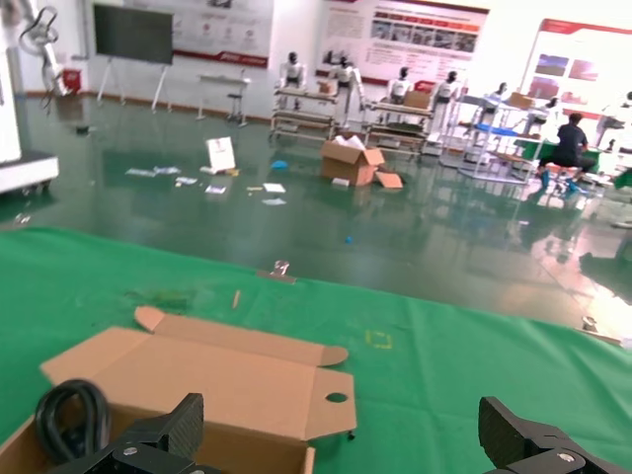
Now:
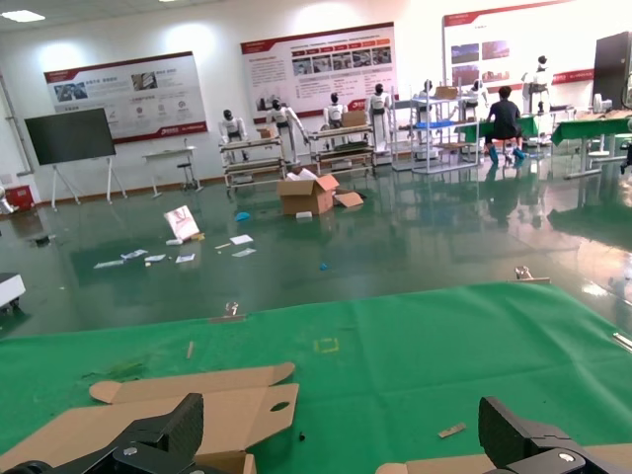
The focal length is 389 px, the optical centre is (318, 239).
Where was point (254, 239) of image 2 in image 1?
[286, 191]
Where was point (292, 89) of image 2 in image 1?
[364, 50]
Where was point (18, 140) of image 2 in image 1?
[81, 22]
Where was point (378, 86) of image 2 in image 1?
[452, 73]
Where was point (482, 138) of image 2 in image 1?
[538, 159]
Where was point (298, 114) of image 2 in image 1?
[362, 78]
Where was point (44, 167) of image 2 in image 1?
[100, 57]
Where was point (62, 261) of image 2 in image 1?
[96, 156]
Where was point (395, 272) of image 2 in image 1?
[416, 266]
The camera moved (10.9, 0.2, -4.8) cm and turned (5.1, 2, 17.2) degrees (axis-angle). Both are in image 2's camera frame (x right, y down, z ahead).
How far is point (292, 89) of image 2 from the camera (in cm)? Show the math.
In image 1: (364, 50)
Lens distortion: small
Without the rotation = (364, 50) rotated by (-5.1, -2, -17.2) degrees = (298, 88)
Parallax in x = 298 - 292 = 6 px, too small to triangulate
Depth: about 687.8 cm
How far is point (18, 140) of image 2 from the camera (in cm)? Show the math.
In image 1: (81, 22)
Lens distortion: small
Without the rotation = (81, 22) rotated by (-5.1, -2, -17.2) degrees = (23, 139)
Parallax in x = 23 - 18 = 5 px, too small to triangulate
Depth: about 635.1 cm
